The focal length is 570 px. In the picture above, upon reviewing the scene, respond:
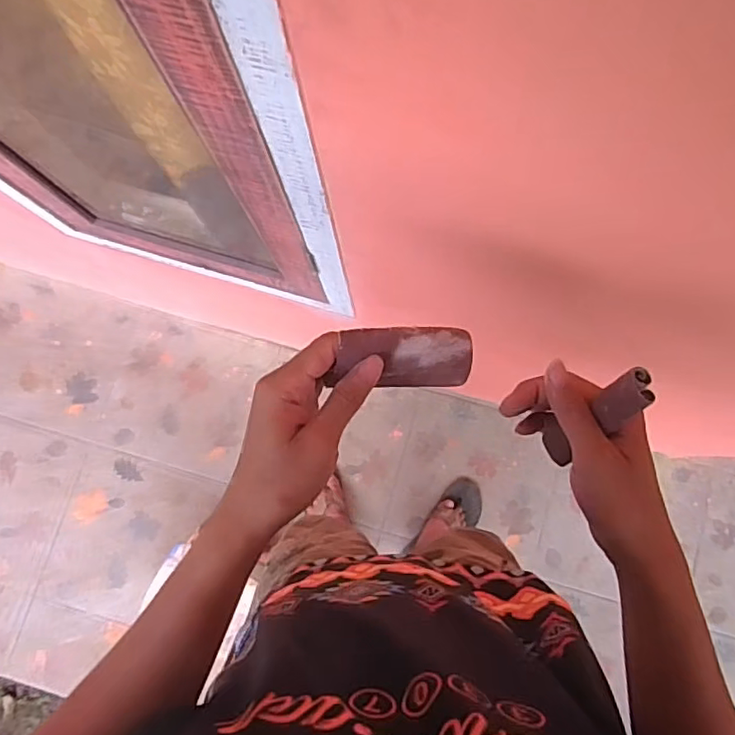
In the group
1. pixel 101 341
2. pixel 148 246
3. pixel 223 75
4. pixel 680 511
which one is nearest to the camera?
pixel 223 75

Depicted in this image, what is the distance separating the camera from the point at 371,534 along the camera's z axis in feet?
4.961

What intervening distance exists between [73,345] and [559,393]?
1.593m

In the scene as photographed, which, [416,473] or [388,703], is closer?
[388,703]

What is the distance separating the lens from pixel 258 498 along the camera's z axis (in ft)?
1.114

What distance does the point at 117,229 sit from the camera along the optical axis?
0.963 m

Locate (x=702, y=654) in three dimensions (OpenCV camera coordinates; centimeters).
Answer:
(20.7, 17.7, 34.6)

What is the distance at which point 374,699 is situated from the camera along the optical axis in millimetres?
340

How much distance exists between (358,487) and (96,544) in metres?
0.728

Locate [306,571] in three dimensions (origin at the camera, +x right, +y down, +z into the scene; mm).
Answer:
(-71, 241, 684)

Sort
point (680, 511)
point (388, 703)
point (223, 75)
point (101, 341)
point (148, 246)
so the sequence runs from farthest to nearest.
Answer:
point (101, 341), point (680, 511), point (148, 246), point (223, 75), point (388, 703)

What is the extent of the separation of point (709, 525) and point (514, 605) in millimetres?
1199

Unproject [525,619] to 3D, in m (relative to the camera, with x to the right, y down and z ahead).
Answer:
(0.158, 0.250, 0.563)

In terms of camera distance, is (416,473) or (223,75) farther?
(416,473)

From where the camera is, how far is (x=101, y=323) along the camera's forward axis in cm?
164.3

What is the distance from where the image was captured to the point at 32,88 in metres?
1.821

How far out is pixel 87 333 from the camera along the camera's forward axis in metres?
1.643

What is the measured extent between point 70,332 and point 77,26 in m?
1.219

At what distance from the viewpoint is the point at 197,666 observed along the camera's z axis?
0.376 m

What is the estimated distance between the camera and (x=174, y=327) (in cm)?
165.3

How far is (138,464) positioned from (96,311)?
44.9 centimetres

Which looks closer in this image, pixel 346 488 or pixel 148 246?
pixel 148 246

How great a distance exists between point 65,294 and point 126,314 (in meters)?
0.187
